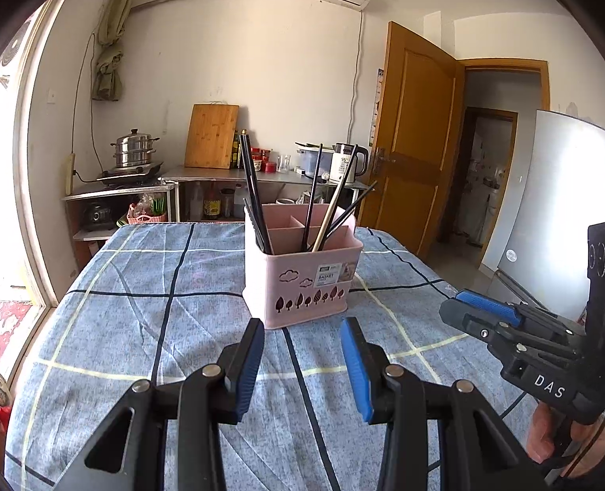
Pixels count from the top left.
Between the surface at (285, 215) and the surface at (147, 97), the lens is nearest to the surface at (285, 215).
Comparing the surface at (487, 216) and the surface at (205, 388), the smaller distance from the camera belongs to the surface at (205, 388).
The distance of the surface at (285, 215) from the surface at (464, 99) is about 2.02 m.
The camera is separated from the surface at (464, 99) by 1.37 m.
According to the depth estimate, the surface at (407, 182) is 1.57 m from the camera.
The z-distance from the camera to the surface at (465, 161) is 2.69 m.
